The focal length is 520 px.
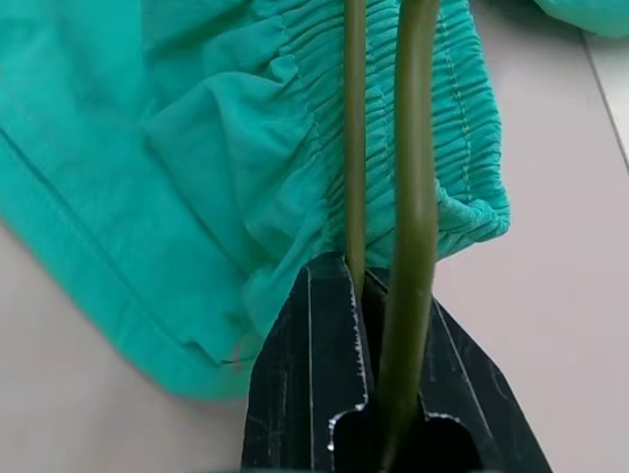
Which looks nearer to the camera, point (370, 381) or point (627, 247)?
point (370, 381)

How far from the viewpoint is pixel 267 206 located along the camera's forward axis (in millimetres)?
104

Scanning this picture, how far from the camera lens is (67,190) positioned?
14.0 centimetres

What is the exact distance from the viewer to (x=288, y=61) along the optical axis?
9.7 centimetres

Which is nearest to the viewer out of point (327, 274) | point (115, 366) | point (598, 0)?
point (327, 274)

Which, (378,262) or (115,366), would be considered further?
(115,366)

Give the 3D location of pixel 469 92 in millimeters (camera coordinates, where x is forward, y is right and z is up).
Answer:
(100, 30, 28)

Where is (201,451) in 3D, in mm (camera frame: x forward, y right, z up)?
(134, -29, -56)

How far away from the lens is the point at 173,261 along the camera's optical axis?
14.1 centimetres

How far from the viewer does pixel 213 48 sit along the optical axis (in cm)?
10.6

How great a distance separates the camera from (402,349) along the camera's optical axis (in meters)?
0.062

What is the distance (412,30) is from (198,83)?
6.4cm

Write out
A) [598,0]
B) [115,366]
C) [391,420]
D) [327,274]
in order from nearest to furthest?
[391,420]
[327,274]
[115,366]
[598,0]

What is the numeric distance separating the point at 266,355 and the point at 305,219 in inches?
1.42

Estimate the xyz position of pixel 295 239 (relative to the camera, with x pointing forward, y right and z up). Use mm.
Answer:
(100, -4, -1)

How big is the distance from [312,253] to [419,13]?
47mm

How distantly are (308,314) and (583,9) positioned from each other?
0.718 feet

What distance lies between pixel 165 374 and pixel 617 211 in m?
0.199

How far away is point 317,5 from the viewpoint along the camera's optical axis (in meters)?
0.094

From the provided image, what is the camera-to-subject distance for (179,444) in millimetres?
133

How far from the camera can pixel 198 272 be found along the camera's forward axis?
0.141m

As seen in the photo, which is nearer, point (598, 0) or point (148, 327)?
point (148, 327)

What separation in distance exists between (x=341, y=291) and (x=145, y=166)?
0.301 feet
